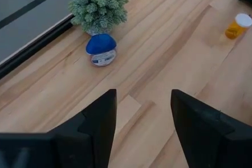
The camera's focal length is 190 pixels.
Are the jaws nearer the pot located at column 98, row 31 or the blue bottle located at column 100, row 48?
A) the pot
B) the blue bottle
B

